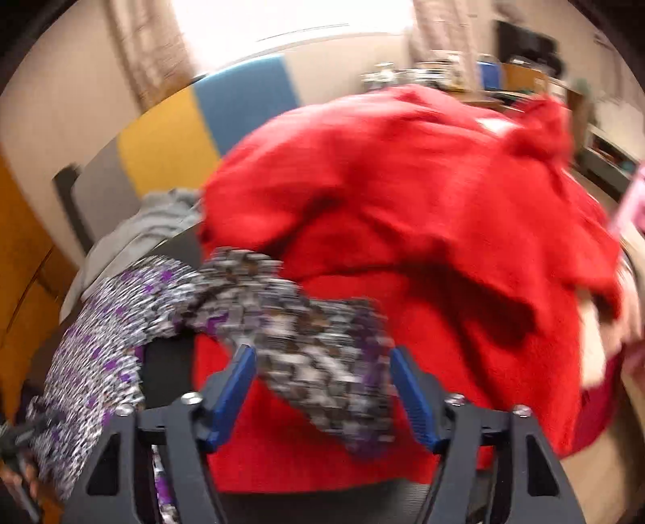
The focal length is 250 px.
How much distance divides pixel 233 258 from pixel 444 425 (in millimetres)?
206

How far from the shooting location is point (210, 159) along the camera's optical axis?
85.2cm

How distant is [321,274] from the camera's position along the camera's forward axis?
0.197 meters

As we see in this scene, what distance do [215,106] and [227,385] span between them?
3.459 feet

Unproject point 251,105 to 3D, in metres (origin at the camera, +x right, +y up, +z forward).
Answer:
(-0.274, 0.689, 0.792)

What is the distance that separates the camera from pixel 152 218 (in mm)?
740

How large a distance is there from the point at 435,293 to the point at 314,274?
0.307 ft

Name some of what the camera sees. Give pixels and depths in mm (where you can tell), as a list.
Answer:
- red garment (403, 193): 153 mm
- sleeve (322, 362)

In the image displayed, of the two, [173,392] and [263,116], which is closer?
[173,392]

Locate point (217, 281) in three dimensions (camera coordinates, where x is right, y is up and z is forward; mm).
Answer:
(-100, -3, 229)

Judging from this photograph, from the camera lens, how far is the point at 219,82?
0.709 m

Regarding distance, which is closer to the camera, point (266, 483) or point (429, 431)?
point (429, 431)

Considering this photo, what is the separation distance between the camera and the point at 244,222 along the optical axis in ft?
0.717

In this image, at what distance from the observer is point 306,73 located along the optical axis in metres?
0.991

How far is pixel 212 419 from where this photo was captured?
0.066 metres

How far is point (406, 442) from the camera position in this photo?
128mm

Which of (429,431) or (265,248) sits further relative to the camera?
(265,248)

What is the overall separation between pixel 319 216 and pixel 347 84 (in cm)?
135.4
